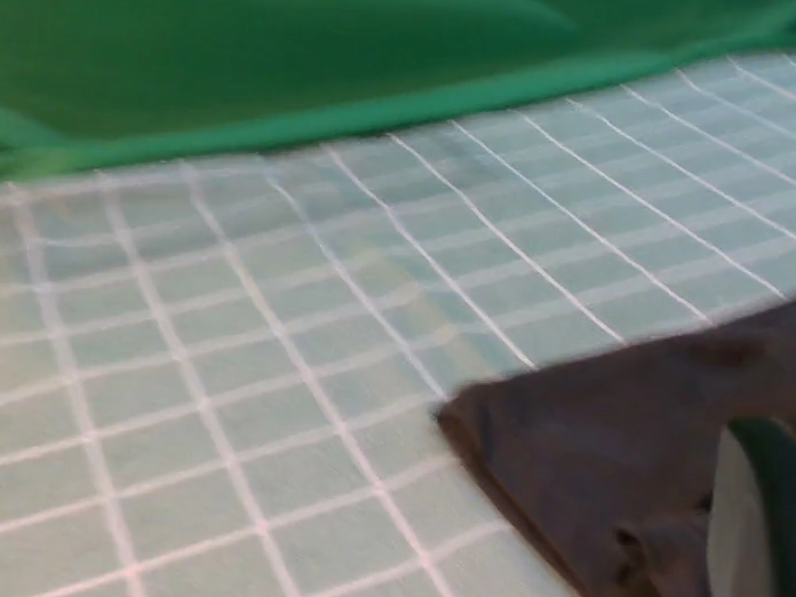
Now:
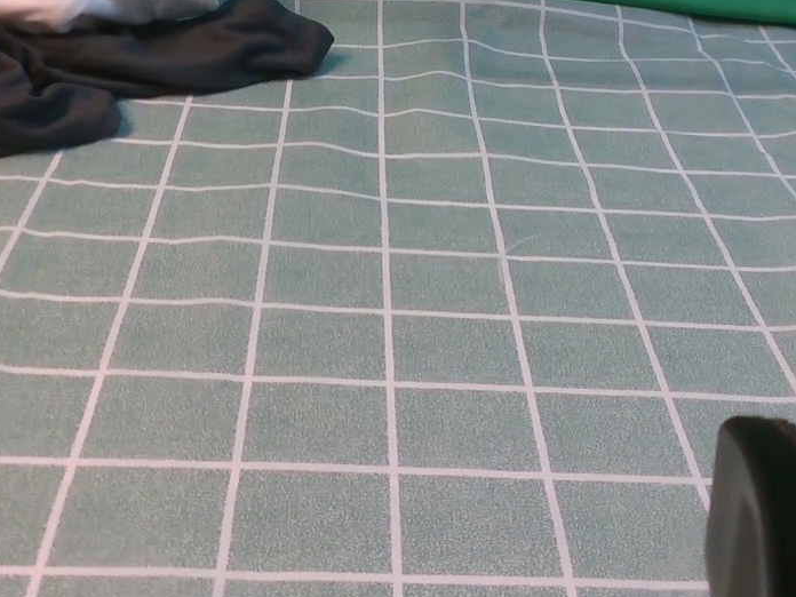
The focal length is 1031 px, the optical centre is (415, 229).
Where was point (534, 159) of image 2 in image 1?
[129, 364]
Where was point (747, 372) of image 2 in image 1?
[370, 546]
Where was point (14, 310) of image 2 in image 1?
out of view
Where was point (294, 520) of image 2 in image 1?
out of view
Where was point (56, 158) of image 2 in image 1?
out of view
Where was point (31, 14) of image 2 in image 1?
out of view
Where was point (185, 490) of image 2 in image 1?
out of view
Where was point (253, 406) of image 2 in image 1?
out of view
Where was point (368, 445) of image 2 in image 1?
out of view
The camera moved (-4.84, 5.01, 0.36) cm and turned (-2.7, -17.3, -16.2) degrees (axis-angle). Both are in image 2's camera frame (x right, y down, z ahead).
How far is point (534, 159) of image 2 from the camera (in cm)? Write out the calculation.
Same point in image 1: (129, 364)
Lens distortion: small
Corrected for the turn = (129, 364) rotated by (2.7, 17.3, 16.2) degrees = (426, 272)
Parallax in y = 272 - 159 = 113 px
Pixels from centre = 272 - 229 = 43 px
Depth = (focal length * move down - pixels from centre * move ahead) / parallax = (1031 * 5.01 - 43 * 0.36) / 113 = (5165.31 - 15.48) / 113 = 5149.83 / 113 = 45.6 cm
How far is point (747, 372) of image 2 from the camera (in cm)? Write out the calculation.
Same point in image 1: (370, 546)
Lens distortion: small
Corrected for the turn = (370, 546) rotated by (2.7, 17.3, 16.2) degrees = (599, 519)
Parallax in x = 599 - 747 = -148 px
Pixels from centre = 599 - 415 = 184 px
Depth = (focal length * move right - pixels from centre * move ahead) / parallax = (1031 * (-4.84) - 184 * 0.36) / (-148) = (-4990.04 - 66.24) / (-148) = -5056.28 / (-148) = 34.2 cm
